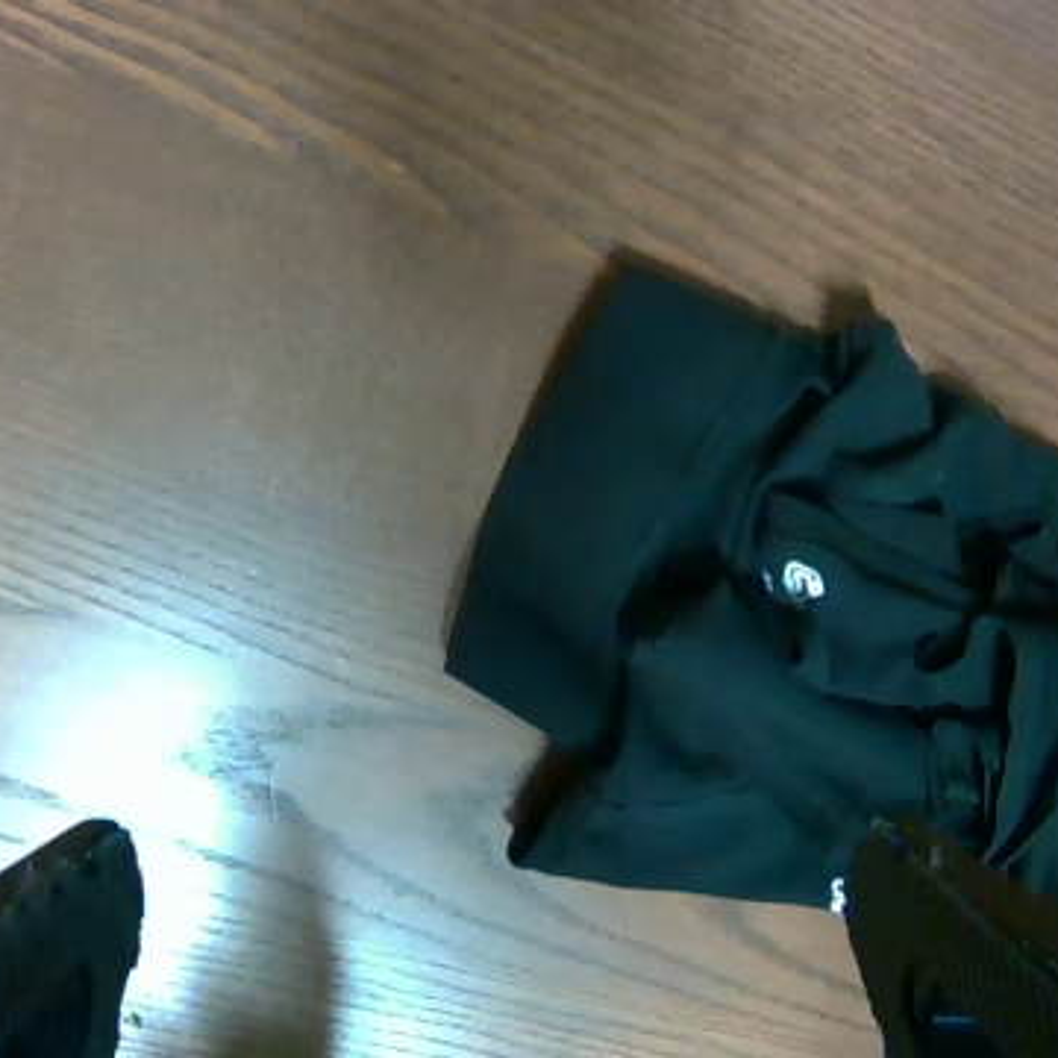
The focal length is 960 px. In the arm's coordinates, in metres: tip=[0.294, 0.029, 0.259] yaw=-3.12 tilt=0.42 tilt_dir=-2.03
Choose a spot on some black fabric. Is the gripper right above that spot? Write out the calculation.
Black fabric: at (1056, 680)
Spot straight below the gripper: (347, 557)
Gap right in the picture ≈ 0.285 m
Gap up in the picture ≈ -0.050 m
Picture right, in the arm's axes = (cos(yaw), sin(yaw)) = (cos(-3.12), sin(-3.12)) = (-1.000, -0.022)
Picture up, in the arm's axes = (-sin(yaw), cos(yaw)) = (0.022, -1.000)
Move = gap right · picture right + gap up · picture up = 0.285 · (-1.000, -0.022) + (-0.050) · (0.022, -1.000) = (-0.286, 0.044) m
New position = tip + move = (0.294, 0.029) + (-0.286, 0.044) = (0.008, 0.073) m
Length of the move = √((-0.286)² + 0.044²) = 0.289 m
Lined up (within 0.02 m)? 0.289 ≥ 0.02, so no
